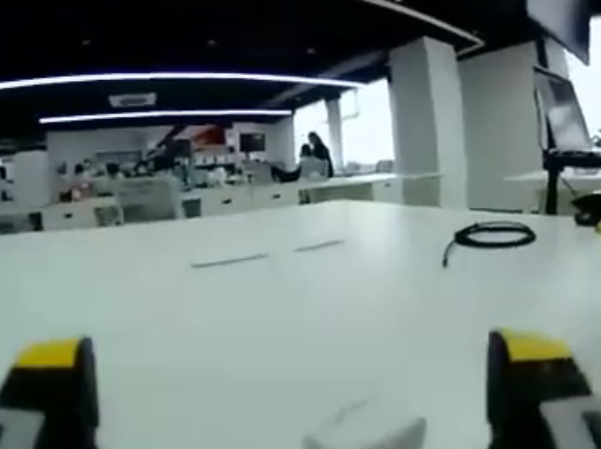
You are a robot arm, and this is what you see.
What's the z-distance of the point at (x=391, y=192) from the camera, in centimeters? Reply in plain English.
Close to 358.9 centimetres.
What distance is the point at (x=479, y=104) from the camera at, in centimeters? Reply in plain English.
Roughly 482.3 centimetres.
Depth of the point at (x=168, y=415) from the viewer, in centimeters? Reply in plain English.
Close to 18.1 centimetres.
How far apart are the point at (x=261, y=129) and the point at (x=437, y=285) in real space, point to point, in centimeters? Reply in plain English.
Straight line: 584.9 centimetres.
